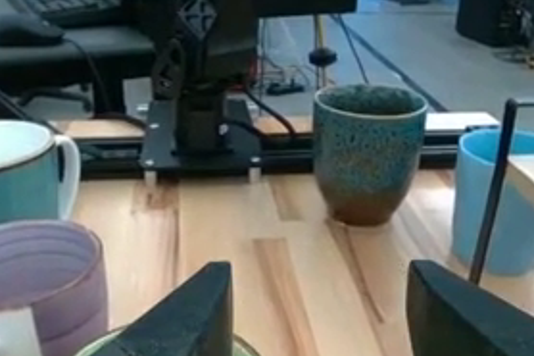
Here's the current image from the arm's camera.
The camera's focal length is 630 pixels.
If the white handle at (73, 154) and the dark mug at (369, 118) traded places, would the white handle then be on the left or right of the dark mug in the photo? right
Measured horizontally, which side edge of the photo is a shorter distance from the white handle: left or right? left
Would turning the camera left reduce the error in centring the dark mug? no
